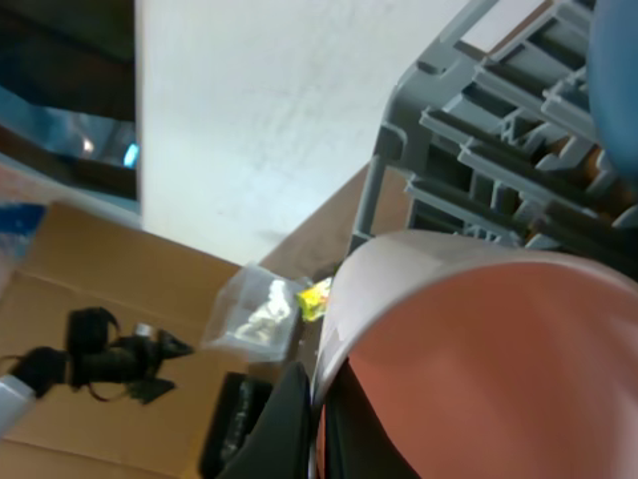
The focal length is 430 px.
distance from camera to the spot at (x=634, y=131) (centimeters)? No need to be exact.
I'd estimate 13 cm.
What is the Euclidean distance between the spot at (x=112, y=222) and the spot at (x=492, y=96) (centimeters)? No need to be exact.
Approximately 116 cm.
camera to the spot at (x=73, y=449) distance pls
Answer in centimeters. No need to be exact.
106 cm from the camera.
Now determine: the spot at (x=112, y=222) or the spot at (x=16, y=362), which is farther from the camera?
The spot at (x=112, y=222) is the more distant one.
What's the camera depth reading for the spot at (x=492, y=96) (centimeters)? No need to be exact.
The spot at (x=492, y=96) sits about 33 cm away.
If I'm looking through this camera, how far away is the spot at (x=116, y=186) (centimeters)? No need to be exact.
It's 112 cm away.
